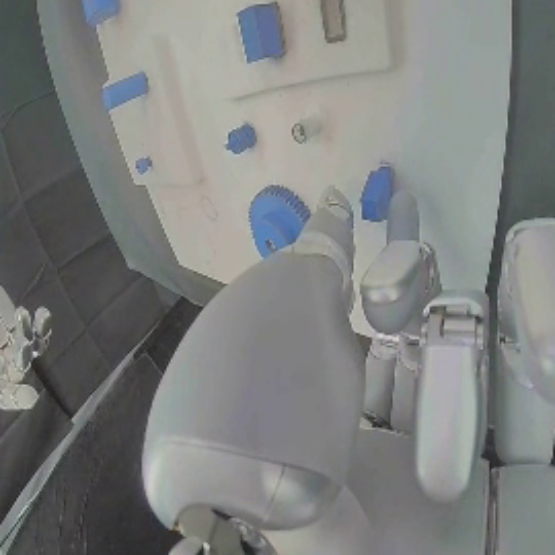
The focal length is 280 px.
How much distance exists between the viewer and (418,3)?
8.5cm

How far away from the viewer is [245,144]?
7.42 inches

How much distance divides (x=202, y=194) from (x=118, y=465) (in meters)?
0.937

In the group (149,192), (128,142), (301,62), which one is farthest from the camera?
(149,192)

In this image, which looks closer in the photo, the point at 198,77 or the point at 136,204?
the point at 198,77

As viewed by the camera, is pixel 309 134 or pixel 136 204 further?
pixel 136 204

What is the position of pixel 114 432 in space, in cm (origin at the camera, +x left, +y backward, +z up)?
(63.9, -93.6, -46.2)

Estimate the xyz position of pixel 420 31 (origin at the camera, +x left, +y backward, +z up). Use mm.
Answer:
(-58, -91, 87)

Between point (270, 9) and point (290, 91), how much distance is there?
4.2 centimetres

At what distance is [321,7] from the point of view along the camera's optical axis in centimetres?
10.6

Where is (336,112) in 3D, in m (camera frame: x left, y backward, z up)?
(-0.030, -0.141, 0.073)

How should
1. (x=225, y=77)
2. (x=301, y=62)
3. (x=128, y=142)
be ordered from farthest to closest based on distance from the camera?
(x=128, y=142)
(x=225, y=77)
(x=301, y=62)

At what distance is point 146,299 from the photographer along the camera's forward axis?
56.20 inches

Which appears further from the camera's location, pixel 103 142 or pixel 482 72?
pixel 103 142

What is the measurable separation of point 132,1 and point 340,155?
9.17 inches

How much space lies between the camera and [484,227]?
115 millimetres

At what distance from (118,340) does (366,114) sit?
147.9 cm

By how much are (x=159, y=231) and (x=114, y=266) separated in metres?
0.974

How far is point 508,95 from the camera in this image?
0.079 meters

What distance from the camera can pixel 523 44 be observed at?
6.8 cm

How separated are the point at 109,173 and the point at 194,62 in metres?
0.378

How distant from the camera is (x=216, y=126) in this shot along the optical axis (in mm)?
210

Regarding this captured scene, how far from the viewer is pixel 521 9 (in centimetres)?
6.2
